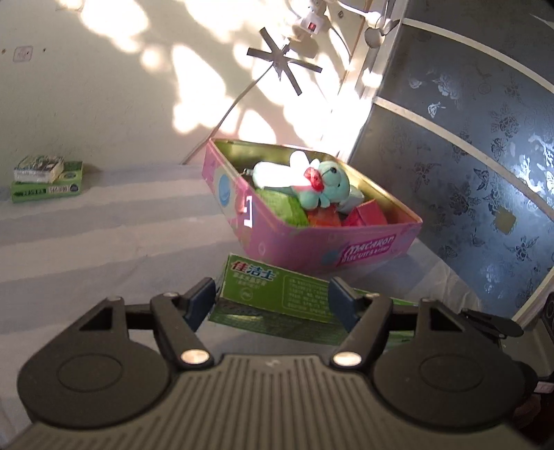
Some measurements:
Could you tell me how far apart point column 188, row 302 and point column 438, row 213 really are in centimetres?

65.9 cm

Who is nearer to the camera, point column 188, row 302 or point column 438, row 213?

point column 188, row 302

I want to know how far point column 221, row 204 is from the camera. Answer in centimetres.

37.6 cm

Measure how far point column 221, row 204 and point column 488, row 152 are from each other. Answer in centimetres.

60.8 cm

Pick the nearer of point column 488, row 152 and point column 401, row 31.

point column 488, row 152

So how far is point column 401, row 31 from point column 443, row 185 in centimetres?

45.3 cm

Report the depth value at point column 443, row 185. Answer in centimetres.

54.2 cm

